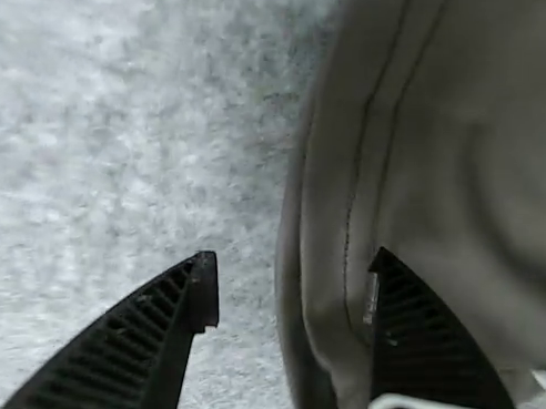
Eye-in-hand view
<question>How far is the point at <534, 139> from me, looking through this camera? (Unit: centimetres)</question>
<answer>11.4 cm.</answer>
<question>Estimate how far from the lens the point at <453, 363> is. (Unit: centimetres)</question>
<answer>8.9 cm.</answer>
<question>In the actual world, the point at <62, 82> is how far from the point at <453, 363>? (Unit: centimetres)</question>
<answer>9.0 cm.</answer>
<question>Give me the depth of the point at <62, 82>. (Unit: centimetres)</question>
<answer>9.9 cm.</answer>
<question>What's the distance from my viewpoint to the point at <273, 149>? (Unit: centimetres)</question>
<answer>11.6 cm.</answer>
